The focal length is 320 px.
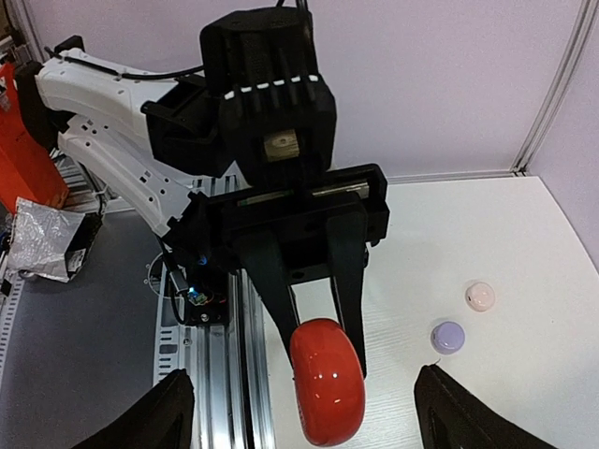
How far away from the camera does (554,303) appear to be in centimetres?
44.6

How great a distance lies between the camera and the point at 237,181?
0.637 m

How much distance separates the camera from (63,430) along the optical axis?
323 millimetres

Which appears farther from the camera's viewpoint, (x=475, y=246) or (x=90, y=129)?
(x=475, y=246)

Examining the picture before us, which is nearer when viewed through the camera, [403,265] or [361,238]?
[361,238]

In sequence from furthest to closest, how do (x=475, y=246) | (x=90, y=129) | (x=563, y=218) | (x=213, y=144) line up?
1. (x=563, y=218)
2. (x=475, y=246)
3. (x=90, y=129)
4. (x=213, y=144)

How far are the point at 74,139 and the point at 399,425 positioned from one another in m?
0.549

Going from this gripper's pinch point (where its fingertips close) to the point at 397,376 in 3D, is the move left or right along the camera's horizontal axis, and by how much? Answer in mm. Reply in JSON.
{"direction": "right", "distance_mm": 134}

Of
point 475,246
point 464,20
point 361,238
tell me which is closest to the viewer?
point 361,238

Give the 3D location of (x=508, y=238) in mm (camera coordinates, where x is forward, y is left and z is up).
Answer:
(540, -411, -31)

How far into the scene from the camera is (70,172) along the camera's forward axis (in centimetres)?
65.0

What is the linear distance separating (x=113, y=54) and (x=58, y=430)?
0.605 meters

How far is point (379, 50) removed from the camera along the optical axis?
1.556ft

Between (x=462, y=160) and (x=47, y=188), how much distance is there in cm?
96.3

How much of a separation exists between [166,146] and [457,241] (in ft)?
1.664

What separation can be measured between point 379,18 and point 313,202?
0.431m

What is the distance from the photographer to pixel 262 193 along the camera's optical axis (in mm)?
170

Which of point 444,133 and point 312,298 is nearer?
point 312,298

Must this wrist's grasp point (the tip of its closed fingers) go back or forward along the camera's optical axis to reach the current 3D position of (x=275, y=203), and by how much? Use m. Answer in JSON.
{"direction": "forward", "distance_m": 0.070}

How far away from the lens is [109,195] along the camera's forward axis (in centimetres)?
60.8

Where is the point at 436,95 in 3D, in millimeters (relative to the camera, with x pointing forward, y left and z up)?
(555, -266, 250)

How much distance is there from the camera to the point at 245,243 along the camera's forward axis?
0.497ft

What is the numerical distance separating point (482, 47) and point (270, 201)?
56.7 cm

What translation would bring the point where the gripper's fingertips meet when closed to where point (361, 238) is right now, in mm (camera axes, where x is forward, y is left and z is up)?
(55, -27, 46)

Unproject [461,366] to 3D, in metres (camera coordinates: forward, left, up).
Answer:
(0.399, -0.238, -0.211)

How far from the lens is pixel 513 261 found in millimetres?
508

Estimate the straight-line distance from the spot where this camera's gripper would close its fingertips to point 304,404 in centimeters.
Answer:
0.9
